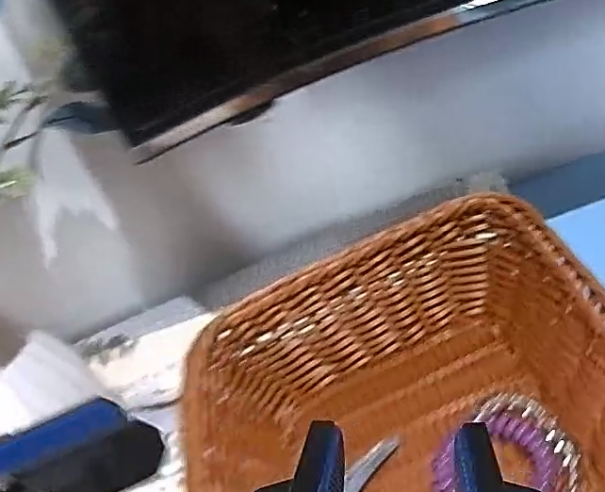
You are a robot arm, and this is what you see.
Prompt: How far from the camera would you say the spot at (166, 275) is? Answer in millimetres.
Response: 448 mm or so.

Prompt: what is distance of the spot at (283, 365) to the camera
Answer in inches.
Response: It's roughly 12.4 in from the lens.

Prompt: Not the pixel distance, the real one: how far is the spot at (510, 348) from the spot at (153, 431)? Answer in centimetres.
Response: 18.9 cm or so.

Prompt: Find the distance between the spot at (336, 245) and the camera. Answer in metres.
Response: 0.394 m from the camera.

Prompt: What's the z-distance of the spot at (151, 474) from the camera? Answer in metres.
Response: About 0.148 m from the camera.

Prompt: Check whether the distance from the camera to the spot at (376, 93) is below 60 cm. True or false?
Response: True

